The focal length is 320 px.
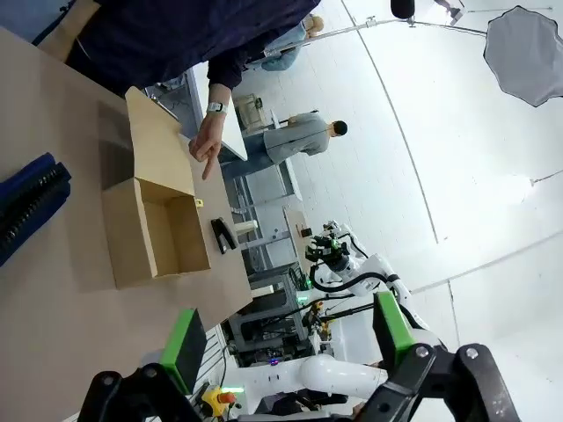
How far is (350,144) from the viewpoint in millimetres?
4218

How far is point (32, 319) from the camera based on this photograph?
0.311m

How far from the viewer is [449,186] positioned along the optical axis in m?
3.834

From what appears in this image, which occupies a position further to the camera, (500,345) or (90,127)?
(500,345)

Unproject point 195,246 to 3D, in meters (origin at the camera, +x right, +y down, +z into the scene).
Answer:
(-0.207, 0.073, 0.742)

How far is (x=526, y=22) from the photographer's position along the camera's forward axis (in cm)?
107.6

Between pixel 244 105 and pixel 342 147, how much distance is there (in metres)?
1.435

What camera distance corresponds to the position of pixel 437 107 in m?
3.908

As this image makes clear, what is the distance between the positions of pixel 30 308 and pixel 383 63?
4838mm

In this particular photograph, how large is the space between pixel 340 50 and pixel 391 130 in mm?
1478

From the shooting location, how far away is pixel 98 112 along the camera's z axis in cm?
56.2

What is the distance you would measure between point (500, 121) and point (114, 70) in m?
4.678

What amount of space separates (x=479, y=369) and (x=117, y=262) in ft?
1.844

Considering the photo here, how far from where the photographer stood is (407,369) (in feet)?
0.292

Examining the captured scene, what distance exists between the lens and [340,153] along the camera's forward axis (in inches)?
167.04

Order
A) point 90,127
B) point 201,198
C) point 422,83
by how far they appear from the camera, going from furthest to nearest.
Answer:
point 422,83 > point 201,198 > point 90,127

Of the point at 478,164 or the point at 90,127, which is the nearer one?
the point at 90,127

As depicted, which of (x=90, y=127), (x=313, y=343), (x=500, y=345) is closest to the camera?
(x=90, y=127)

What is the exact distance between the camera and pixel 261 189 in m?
4.402

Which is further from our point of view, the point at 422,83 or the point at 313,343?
the point at 422,83

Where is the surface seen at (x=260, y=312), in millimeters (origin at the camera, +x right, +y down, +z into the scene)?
(-186, 831, 2658)

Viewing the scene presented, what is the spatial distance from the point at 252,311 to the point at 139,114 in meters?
2.414

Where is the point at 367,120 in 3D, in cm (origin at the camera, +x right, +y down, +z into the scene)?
(117.1, -131.4, 416.9)
